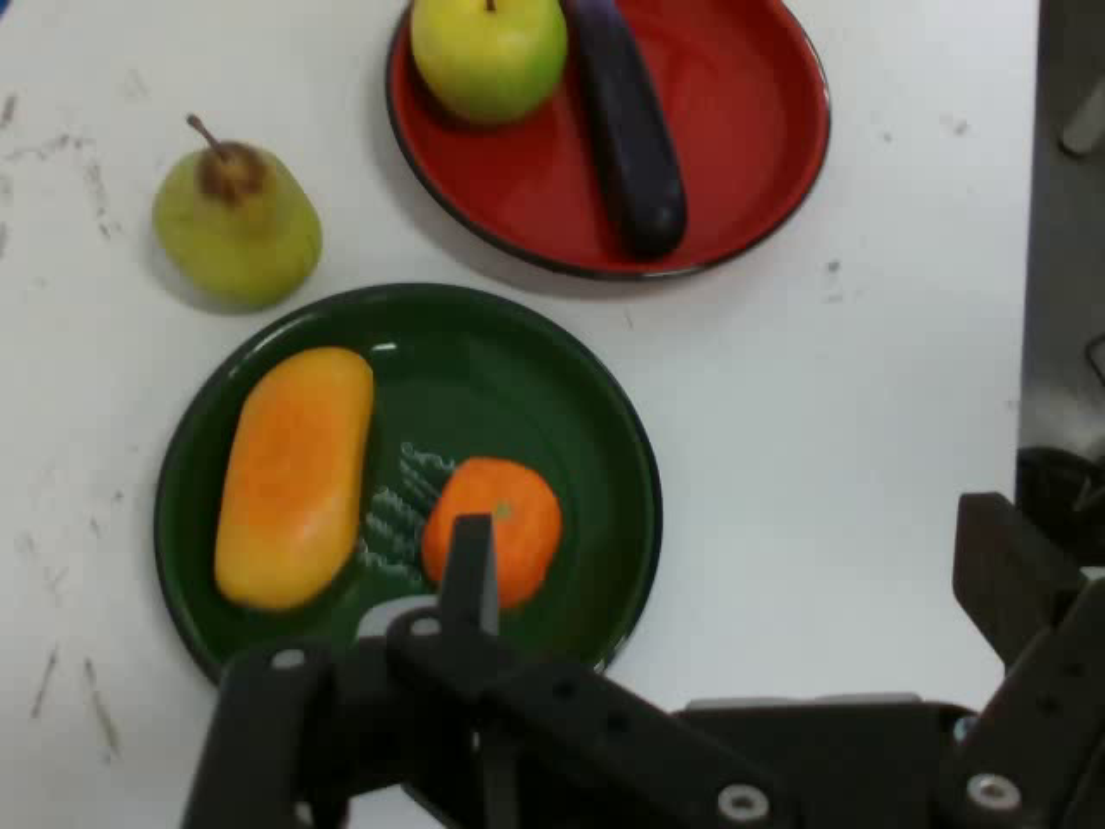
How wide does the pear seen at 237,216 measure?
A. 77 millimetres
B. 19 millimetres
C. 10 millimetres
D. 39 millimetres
A
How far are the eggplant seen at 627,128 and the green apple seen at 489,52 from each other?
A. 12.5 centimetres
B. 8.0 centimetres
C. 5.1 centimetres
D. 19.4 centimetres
B
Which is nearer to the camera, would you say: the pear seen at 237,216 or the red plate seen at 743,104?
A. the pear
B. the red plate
A
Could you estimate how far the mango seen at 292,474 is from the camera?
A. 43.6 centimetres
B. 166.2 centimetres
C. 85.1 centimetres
A
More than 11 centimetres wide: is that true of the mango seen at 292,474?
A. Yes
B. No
B
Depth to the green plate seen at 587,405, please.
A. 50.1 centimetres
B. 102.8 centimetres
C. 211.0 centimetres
A
